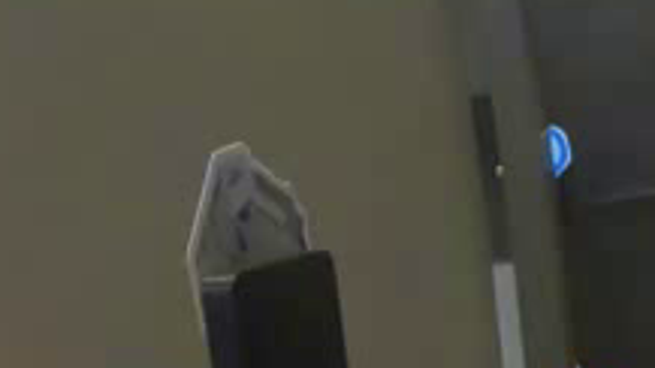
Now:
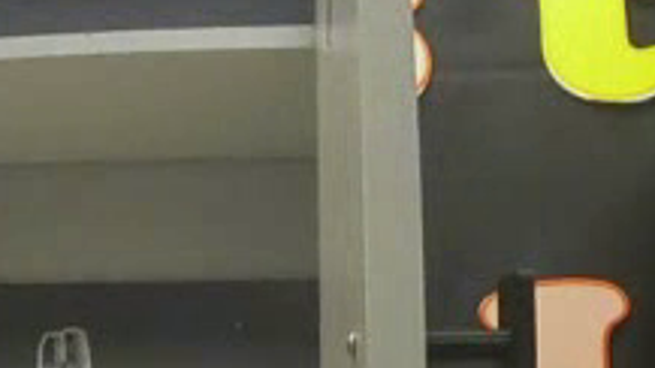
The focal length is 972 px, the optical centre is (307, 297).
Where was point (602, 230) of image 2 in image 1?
out of view
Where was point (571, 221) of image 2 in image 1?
out of view
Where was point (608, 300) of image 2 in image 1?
out of view
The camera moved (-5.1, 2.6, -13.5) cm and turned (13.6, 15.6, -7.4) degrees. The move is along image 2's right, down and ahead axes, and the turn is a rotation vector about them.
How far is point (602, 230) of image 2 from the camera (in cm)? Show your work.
In image 1: out of view, so can't triangulate
Estimated depth ≈ 103.2 cm
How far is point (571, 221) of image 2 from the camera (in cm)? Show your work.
In image 1: out of view, so can't triangulate
Estimated depth ≈ 103.5 cm
